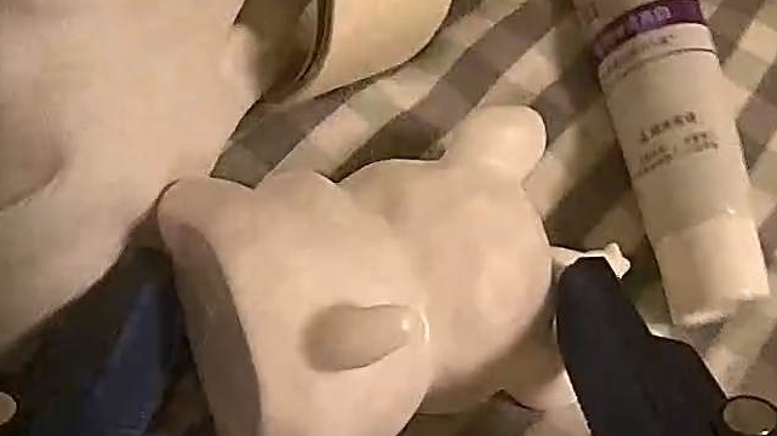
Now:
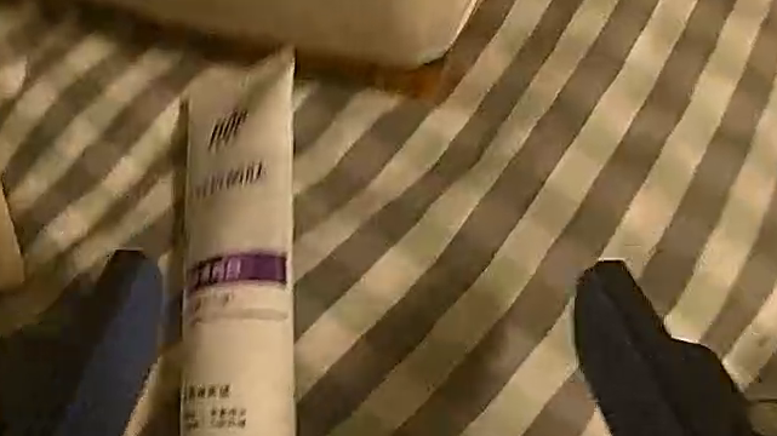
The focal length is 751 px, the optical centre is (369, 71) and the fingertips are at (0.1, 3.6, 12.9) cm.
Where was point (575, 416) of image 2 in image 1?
out of view
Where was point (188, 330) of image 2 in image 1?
[617, 82]
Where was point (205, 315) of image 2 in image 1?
[647, 58]
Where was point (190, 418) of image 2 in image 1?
[656, 156]
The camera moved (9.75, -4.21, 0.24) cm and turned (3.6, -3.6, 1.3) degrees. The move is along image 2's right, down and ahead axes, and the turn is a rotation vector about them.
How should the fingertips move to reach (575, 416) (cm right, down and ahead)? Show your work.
In image 1: out of view, so can't triangulate
Estimated depth ≈ 13.2 cm
Right of the camera ≈ 4.0 cm
Down from the camera ≈ 6.8 cm
From the fingertips = (right, down, depth) - fingertips = (4.0, 6.8, 13.2) - (0.1, 3.6, 12.9) = (3.9, 3.2, 0.3) cm
Between the fingers? no
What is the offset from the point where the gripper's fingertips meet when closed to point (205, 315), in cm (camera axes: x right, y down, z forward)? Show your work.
In image 1: (647, 58)
Lens distortion: large, but it has little effect on this depth
Without the rotation = (647, 58) rotated by (-3.6, 3.6, -1.3) degrees = (702, 98)
Parallax in x = 702 - 205 = 497 px
Pixels from centre = 702 - 369 = 333 px
Depth = (focal length · move right - pixels from centre · move ahead) / parallax = (751 · 9.75 - 333 · 0.24) / 497 = (7322.25 - 79.92) / 497 = 7242.33 / 497 = 14.6 cm
Right of the camera ≈ -3.4 cm
Down from the camera ≈ 5.0 cm
From the fingertips = (right, down, depth) - fingertips = (-3.4, 5.0, 14.6) - (0.1, 3.6, 12.9) = (-3.5, 1.4, 1.7) cm
Between the fingers? maybe
